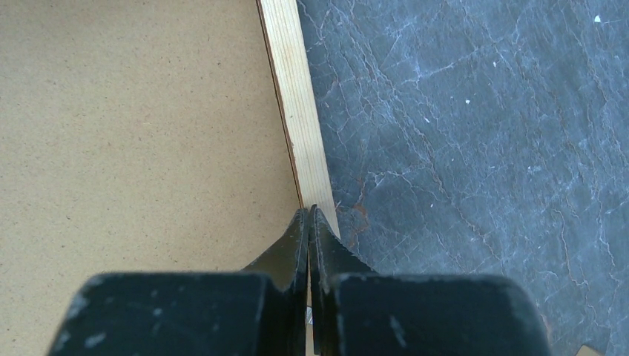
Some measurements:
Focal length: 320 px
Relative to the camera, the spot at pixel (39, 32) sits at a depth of 5in.
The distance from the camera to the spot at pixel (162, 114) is 6in.
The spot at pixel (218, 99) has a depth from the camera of 6in.
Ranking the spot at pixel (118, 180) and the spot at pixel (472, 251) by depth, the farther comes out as the spot at pixel (472, 251).
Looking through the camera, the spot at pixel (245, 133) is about 6in away.
